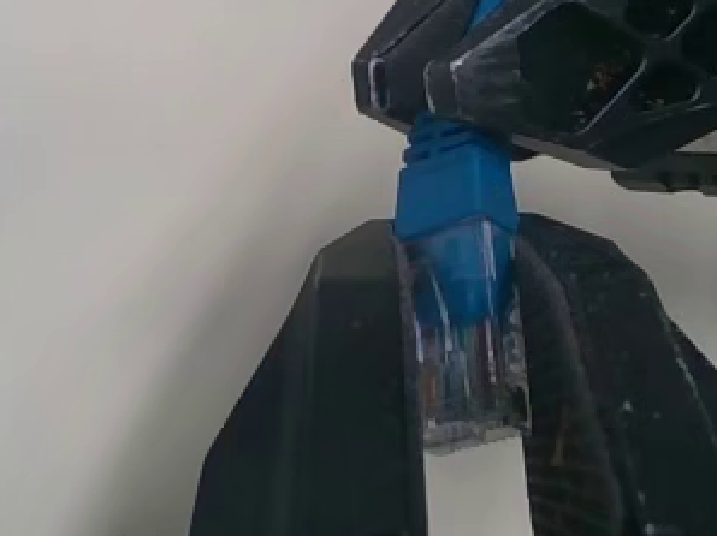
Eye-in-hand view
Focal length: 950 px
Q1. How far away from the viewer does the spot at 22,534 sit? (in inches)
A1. It's about 8in away.

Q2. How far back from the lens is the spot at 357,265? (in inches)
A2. That's 3in.

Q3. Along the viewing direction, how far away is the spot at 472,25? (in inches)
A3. Somewhere near 5in.

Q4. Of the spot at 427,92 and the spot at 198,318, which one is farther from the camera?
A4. The spot at 198,318 is deeper.

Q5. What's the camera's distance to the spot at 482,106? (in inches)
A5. The spot at 482,106 sits about 4in away.

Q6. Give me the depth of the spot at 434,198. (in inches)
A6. Close to 4in.

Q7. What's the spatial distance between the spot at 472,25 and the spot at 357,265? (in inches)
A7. About 2in.

